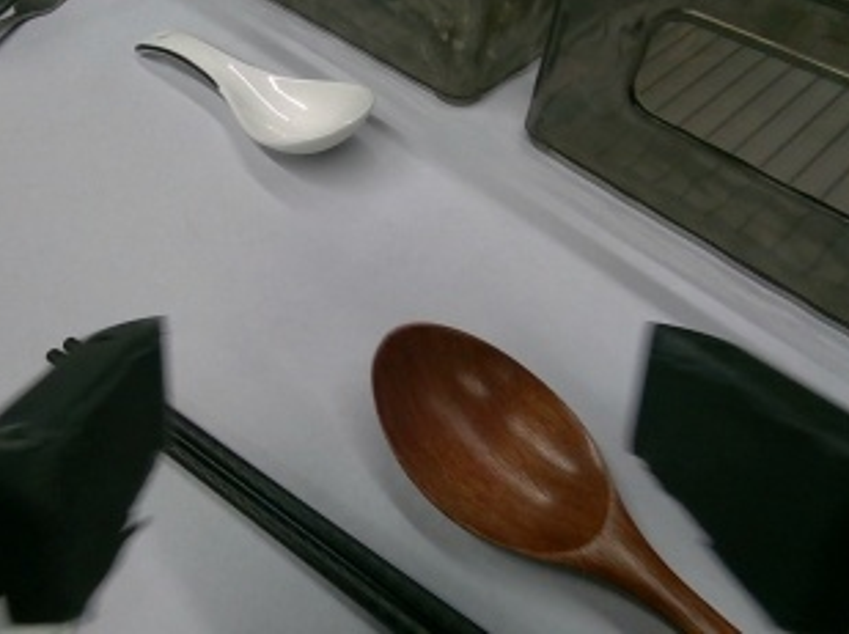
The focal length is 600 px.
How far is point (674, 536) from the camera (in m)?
0.137
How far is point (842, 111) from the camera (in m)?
0.210
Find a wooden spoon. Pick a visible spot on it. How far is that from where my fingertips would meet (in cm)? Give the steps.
Where the fingertips would meet: pixel (387, 340), depth ~ 11.2 cm
Wooden spoon: pixel (501, 451), depth ~ 14.5 cm
Ahead = object depth - fingertip depth = 14.5 - 11.2 = 3.3 cm
Right of the fingertips ~ 3.0 cm
Down from the fingertips ~ 2.9 cm
Total distance = sqrt(ahead**2 + right**2 + down**2) = sqrt(3.3**2 + 3.0**2 + 2.9**2) = 5.3 cm
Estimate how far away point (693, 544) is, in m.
0.136
